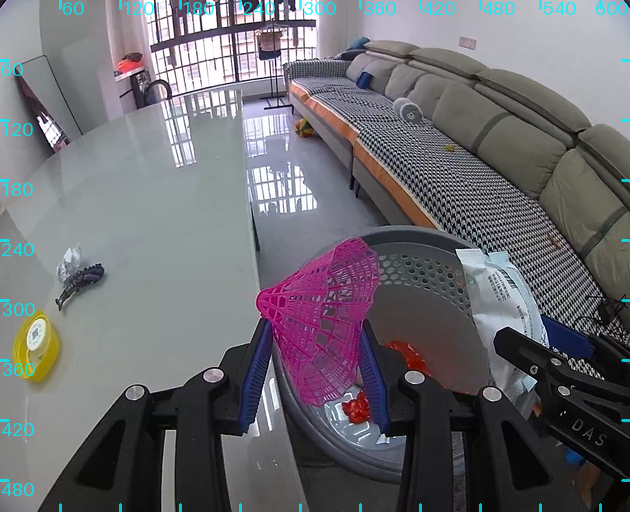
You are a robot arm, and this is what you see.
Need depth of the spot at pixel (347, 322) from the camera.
About 114 mm.

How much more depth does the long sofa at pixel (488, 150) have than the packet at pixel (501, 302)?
About 845 mm.

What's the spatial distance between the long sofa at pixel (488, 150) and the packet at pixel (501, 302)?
About 1207 mm.

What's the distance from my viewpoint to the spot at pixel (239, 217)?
About 274 mm.

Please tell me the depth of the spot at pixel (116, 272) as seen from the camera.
About 220 mm.

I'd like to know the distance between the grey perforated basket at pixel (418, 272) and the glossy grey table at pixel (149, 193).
About 377 mm.

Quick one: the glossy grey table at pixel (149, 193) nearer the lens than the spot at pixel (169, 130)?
Yes.

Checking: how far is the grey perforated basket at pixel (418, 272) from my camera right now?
About 319 mm.

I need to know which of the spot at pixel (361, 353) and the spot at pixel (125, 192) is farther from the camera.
The spot at pixel (125, 192).

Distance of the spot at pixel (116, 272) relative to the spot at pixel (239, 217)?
About 147 mm.

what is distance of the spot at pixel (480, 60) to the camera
About 1184 mm.

